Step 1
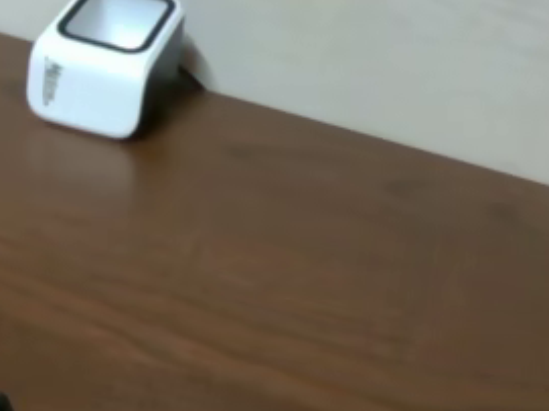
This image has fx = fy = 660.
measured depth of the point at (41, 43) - 0.492 m.
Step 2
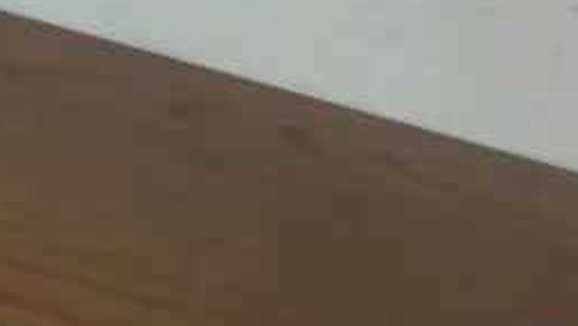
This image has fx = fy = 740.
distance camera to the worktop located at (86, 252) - 0.364 m.
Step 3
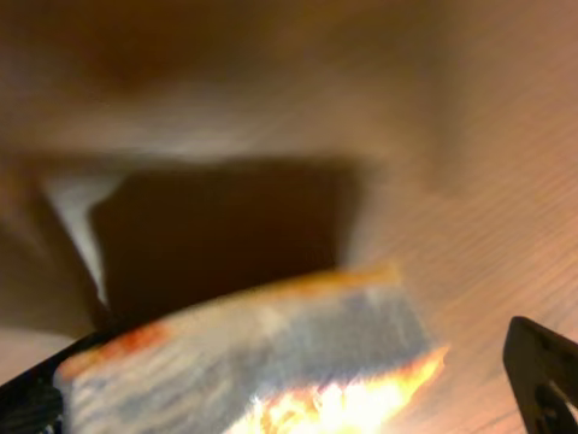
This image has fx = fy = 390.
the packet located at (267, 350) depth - 0.095 m.
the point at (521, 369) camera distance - 0.086 m.
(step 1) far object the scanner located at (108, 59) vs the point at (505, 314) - The scanner located at (108, 59).
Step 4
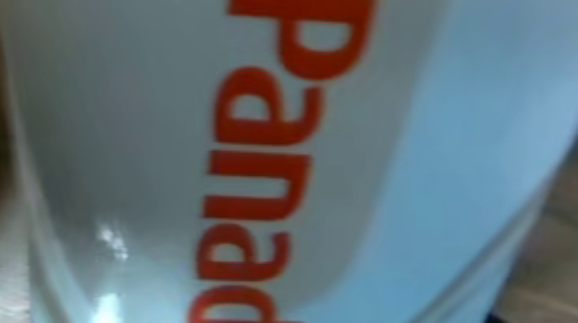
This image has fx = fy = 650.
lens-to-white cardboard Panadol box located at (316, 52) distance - 0.057 m.
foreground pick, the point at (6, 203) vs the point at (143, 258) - The point at (143, 258).
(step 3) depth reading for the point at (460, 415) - 0.196 m.
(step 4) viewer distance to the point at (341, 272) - 0.070 m.
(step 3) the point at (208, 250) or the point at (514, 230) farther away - The point at (514, 230).
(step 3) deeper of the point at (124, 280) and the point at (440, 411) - The point at (440, 411).
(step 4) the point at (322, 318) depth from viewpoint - 0.073 m.
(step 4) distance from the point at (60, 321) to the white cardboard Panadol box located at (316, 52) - 0.042 m.
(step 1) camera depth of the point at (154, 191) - 0.458 m.
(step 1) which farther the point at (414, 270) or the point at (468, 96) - The point at (468, 96).
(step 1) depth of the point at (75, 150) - 0.488 m.
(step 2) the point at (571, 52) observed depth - 0.619 m.
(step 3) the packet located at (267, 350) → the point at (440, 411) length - 0.135 m.
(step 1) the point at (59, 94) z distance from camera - 0.497 m.
